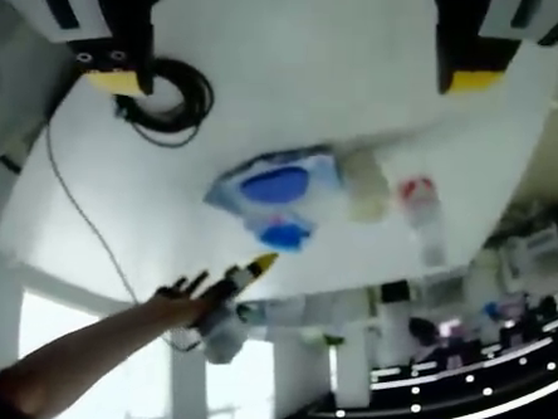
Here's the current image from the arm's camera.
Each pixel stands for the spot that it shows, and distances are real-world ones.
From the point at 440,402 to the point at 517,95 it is 588.7 cm.
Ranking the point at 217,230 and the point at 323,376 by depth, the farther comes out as the point at 323,376.
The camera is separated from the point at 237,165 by 38.8 cm.
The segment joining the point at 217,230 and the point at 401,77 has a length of 48.2 cm.
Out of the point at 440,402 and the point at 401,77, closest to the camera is the point at 401,77.
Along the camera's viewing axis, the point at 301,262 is 78.3 cm out.
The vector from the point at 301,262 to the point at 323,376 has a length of 659.6 cm.
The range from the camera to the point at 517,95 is 22.5 cm.
